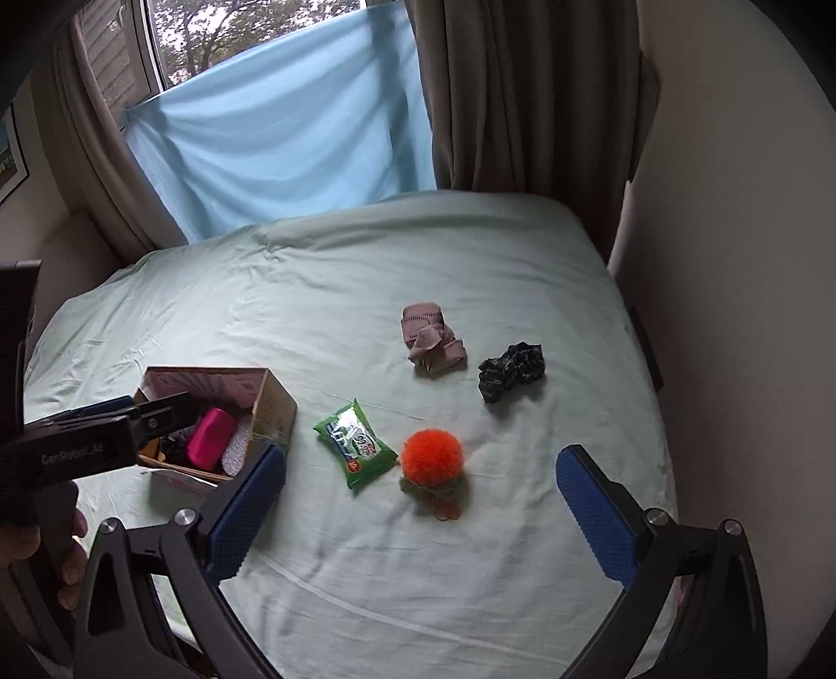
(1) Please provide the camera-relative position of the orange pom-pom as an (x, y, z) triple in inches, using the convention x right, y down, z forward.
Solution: (0.5, 4.2, 12.7)
